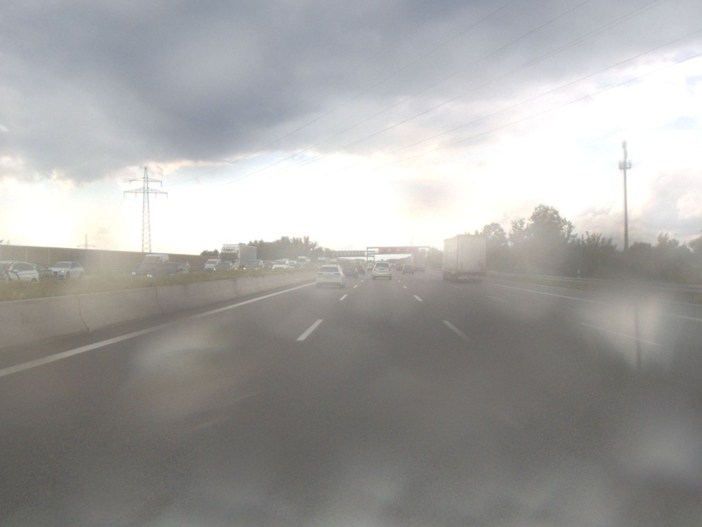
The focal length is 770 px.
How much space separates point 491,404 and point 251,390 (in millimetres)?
2956

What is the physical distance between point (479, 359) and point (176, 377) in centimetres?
490

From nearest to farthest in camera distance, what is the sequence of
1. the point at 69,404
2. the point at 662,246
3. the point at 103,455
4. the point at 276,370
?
the point at 103,455 < the point at 69,404 < the point at 276,370 < the point at 662,246

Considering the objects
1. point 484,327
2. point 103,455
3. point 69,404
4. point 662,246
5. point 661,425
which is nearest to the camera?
point 103,455

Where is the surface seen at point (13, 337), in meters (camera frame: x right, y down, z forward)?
(-5.93, 1.25, 13.87)

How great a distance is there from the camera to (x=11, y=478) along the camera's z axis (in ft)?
18.7

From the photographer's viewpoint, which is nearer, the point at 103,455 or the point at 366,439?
the point at 103,455

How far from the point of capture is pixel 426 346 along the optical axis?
1474cm

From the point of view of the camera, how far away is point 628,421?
760cm

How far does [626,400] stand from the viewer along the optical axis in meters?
8.80

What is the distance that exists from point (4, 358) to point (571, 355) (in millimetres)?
9577

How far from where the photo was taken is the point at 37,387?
9.66 meters

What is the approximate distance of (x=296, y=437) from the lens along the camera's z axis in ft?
22.8

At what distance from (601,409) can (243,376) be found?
4820mm

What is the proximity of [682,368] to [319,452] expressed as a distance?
7368 millimetres

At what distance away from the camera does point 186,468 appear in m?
5.99

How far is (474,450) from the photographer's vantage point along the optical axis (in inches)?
253

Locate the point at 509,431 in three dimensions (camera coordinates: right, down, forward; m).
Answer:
(1.49, 1.50, 7.13)

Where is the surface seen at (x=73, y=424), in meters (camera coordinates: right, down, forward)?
(-2.68, 1.49, 7.62)

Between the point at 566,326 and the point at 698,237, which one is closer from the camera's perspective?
the point at 566,326

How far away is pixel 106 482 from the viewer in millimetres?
5442

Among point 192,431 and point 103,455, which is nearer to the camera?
point 103,455

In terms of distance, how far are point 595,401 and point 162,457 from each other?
5.00 meters
